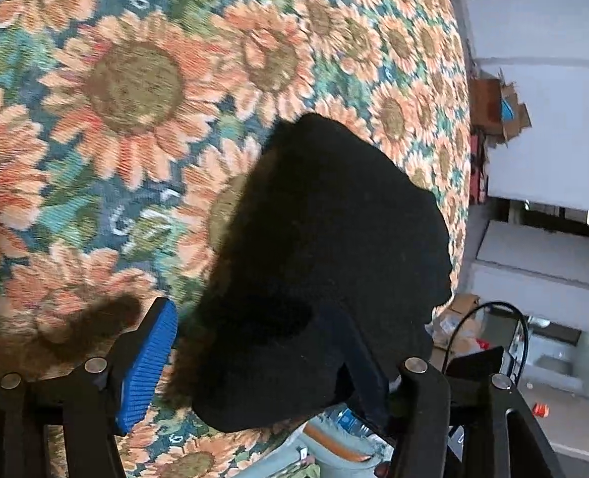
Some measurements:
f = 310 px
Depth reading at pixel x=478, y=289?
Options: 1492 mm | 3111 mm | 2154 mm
3111 mm

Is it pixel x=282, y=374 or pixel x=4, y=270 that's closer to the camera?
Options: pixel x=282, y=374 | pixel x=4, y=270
pixel x=4, y=270

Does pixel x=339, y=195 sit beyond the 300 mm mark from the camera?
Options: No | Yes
No

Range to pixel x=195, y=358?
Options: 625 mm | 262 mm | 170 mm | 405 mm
170 mm

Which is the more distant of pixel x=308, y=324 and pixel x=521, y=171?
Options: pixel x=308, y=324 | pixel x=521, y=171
pixel x=521, y=171

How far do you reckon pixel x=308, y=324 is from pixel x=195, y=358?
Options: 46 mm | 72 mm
72 mm

